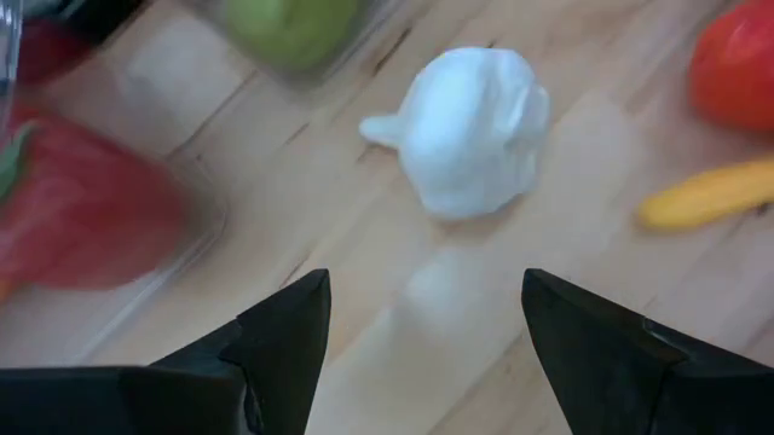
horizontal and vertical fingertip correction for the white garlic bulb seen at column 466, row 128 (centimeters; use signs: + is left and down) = [-1, -4]
